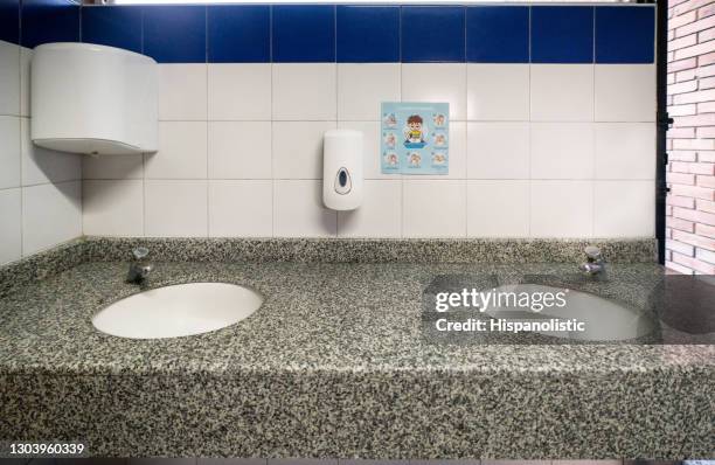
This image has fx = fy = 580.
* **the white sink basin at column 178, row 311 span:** 0.45 meters.
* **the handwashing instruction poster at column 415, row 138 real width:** 0.21 meters.
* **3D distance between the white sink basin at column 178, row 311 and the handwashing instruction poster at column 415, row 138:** 0.85 meters.
